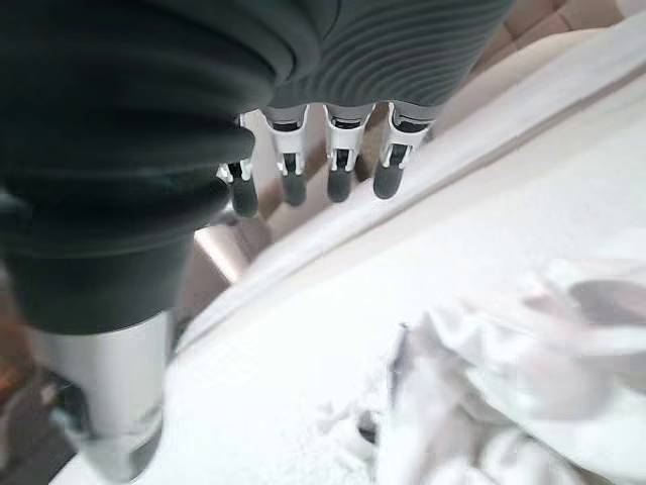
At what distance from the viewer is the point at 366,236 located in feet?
2.172

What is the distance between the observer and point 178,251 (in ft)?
0.199

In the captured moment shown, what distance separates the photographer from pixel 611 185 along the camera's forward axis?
1.094ft

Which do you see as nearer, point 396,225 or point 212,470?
point 212,470

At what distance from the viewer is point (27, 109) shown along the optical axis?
0.041 metres

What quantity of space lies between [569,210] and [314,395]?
334 mm

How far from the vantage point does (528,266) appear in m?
0.308

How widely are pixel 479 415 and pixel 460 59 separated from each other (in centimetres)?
19.0

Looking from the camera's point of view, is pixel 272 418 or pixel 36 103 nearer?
pixel 36 103

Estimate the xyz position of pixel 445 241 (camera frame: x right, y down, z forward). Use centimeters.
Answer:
(19.1, -2.0, 44.2)

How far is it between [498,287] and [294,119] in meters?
0.271

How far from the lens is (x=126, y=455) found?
0.213 feet

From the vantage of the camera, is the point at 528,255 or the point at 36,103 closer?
the point at 36,103

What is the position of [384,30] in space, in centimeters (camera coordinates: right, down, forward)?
(1.5, -4.4, 6.3)

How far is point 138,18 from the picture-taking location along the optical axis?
0.134ft

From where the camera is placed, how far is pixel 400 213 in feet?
2.156

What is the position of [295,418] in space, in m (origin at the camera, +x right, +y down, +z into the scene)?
(-0.012, 0.162, 0.320)

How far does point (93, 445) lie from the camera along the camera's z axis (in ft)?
0.202

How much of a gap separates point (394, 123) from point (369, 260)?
433 mm

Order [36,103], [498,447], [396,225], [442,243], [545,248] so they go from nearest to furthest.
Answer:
[36,103], [498,447], [545,248], [442,243], [396,225]

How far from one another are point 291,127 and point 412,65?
0.225ft

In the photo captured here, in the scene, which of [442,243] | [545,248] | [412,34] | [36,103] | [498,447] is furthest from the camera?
[442,243]
